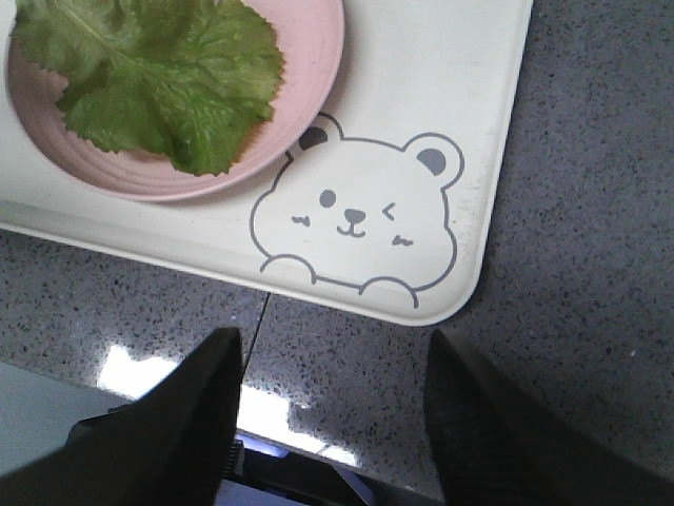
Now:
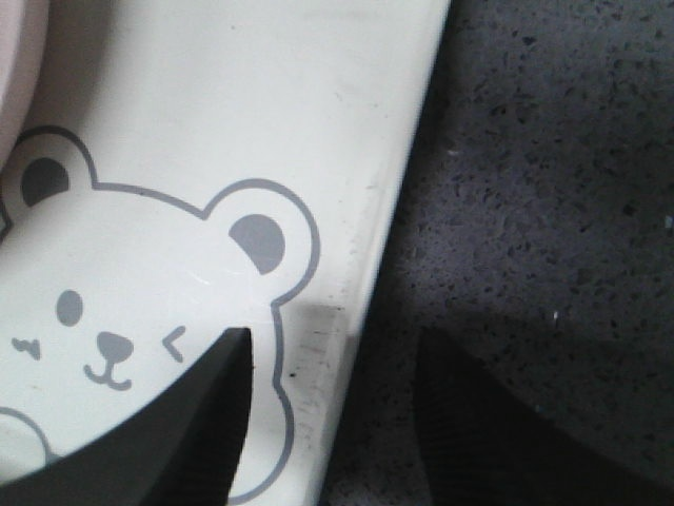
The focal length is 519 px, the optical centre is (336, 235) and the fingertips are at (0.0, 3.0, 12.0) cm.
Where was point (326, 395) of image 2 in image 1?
[475, 229]
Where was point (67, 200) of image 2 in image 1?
[326, 146]
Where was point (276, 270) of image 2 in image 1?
[442, 173]
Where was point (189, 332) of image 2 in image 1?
[397, 205]
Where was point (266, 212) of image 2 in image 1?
[436, 147]
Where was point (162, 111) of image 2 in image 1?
[379, 103]
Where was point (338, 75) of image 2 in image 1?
[467, 88]
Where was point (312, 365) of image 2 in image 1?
[465, 216]
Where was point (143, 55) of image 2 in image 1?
[369, 79]
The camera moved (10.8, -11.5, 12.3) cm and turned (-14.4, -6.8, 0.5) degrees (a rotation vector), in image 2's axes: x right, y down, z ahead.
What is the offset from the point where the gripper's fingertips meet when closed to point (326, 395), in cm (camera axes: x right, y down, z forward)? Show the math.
Match in image 1: (475, 229)
Lens distortion: small
With the camera's turn undone = (475, 229) rotated by (14.4, 6.8, -0.5) degrees = (550, 90)
Shift in y = 90 − 395 = -305 px
Pixels from centre = 90 − 235 = -145 px
Depth = (focal length × move down − pixels from centre × move ahead) / shift = (519 × (-11.5) − (-145) × 12.3) / (-305) = (-5968.5 − (-1783.5)) / (-305) = -4185 / (-305) = 13.7 cm
Right of the camera = (x − centre x) × depth / focal length = (326 − 336) × 13.7 / 519 = -0.3 cm
Down from the camera = (y − centre y) × depth / focal length = (395 − 235) × 13.7 / 519 = 4.2 cm
From the fingertips = (right, down, depth) − fingertips = (-0.3, 4.2, 13.7) − (0.0, 3.0, 12.0) = (-0.3, 1.2, 1.7) cm
Would the fingertips close on that exact spot? maybe
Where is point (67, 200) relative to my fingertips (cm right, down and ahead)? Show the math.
Match in image 1: (326, 146)
Lens distortion: small
With the camera's turn undone = (326, 146) rotated by (14.4, 6.8, -0.5) degrees = (388, 1)
Shift in x = 388 − 67 = 321 px
Pixels from centre = 388 − 336 = 52 px
Depth = (focal length × move right − pixels from centre × move ahead) / shift = (519 × 10.8 − 52 × 12.3) / 321 = (5605.2 − 639.6) / 321 = 4965.6 / 321 = 15.5 cm
Right of the camera = (x − centre x) × depth / focal length = (67 − 336) × 15.5 / 519 = -8.0 cm
Down from the camera = (y − centre y) × depth / focal length = (200 − 235) × 15.5 / 519 = -1.0 cm
From the fingertips = (right, down, depth) − fingertips = (-8.0, -1.0, 15.5) − (0.0, 3.0, 12.0) = (-8.0, -4.0, 3.5) cm
Would the fingertips close on that exact spot? no
